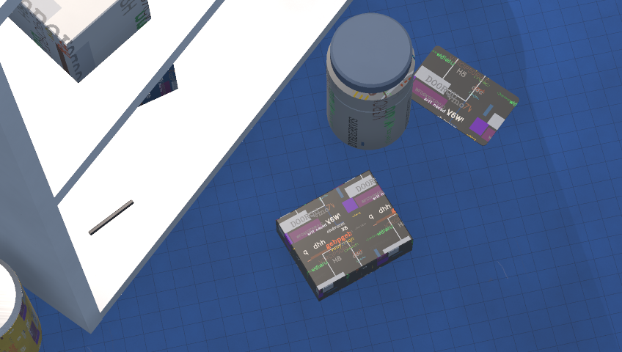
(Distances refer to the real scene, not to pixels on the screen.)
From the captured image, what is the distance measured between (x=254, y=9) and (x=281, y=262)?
22.4 cm

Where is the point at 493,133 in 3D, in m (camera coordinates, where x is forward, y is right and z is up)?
(1.528, 0.152, 0.036)

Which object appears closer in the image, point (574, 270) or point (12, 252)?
point (12, 252)

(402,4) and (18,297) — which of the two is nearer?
(18,297)

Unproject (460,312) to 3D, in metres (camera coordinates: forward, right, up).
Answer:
(1.472, 0.120, -0.110)

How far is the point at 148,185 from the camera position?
1.498 m

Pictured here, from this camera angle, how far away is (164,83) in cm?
150.8

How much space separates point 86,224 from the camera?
58.51 inches

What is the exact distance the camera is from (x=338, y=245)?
4.802 ft

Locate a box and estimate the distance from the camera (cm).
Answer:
(344, 235), 146.7 cm

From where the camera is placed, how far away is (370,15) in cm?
142.6

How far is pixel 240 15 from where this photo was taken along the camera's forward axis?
5.097 ft

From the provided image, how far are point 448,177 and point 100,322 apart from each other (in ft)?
1.013

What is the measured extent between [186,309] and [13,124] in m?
0.423

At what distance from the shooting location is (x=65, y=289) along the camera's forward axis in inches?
54.11

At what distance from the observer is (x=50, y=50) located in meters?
1.237

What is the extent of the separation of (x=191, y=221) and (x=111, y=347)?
0.124 meters
